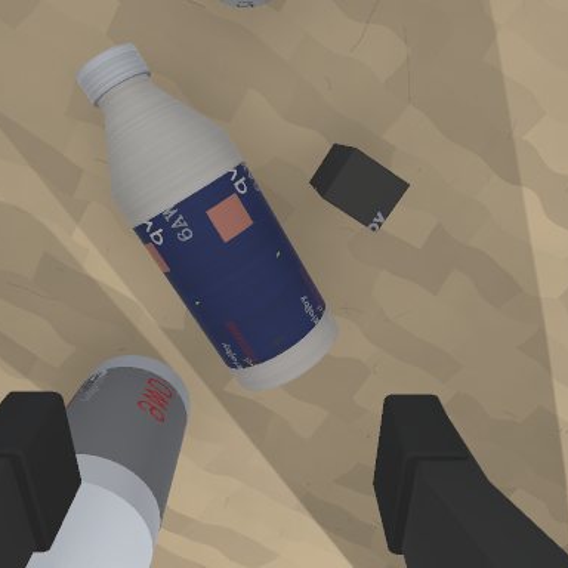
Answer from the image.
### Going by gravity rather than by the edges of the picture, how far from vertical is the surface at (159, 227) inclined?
65°

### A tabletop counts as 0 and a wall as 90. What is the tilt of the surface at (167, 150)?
33°

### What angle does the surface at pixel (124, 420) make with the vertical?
0°

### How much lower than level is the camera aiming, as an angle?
71°

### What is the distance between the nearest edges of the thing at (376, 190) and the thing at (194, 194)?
2.3 cm

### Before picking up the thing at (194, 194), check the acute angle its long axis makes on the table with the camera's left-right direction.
61°

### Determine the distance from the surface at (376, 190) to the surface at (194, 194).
7.7 cm

